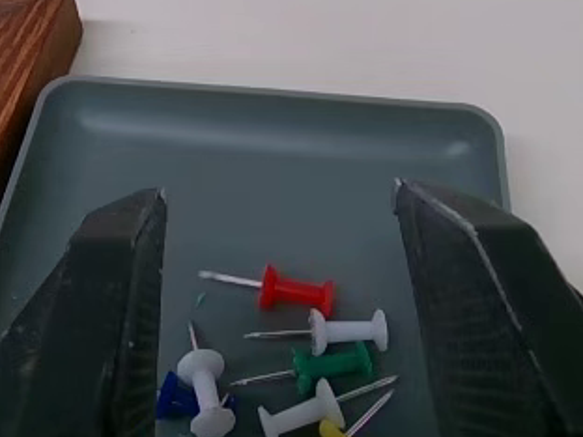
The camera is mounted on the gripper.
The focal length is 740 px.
measured distance the point at (x=415, y=154) to the tray @ (x=238, y=150) - 1.5 inches
depth at the point at (x=415, y=154) - 6.3 inches
viewer distance to the tray @ (x=238, y=150) - 6.2 inches
distance between the point at (x=77, y=178) and the point at (x=479, y=195) - 3.2 inches
farther from viewpoint the point at (x=479, y=195) vs the point at (x=483, y=346) - The point at (x=479, y=195)
